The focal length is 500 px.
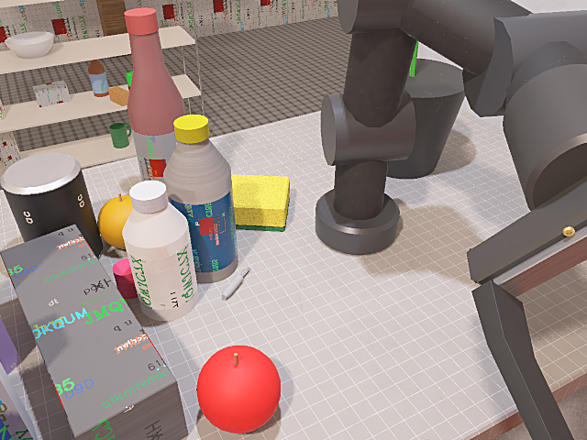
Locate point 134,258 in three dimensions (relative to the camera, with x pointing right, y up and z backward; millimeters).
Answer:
(-137, -34, -426)

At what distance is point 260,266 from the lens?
52.9 cm

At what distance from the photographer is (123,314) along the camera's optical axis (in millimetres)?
381

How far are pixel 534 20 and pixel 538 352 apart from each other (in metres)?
0.269

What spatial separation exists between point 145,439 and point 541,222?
287mm

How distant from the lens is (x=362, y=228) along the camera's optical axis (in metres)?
0.525

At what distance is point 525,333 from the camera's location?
0.860 feet

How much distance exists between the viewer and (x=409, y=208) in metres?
0.614

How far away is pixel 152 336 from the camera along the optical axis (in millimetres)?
451

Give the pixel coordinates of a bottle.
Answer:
[151, 96]

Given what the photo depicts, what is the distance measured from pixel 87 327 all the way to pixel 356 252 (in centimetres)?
28.1

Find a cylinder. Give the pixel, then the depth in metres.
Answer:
[125, 279], 0.472 metres

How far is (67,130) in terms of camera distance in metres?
2.256

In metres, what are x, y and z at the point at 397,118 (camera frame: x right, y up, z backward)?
(0.095, 0.093, -0.470)

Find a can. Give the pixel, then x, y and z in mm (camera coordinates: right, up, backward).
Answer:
(50, 197), at (-226, 21, -456)

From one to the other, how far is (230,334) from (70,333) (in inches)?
5.59

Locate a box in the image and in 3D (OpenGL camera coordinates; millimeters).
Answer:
[93,343], at (-146, -90, -359)

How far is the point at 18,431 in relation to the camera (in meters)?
0.332
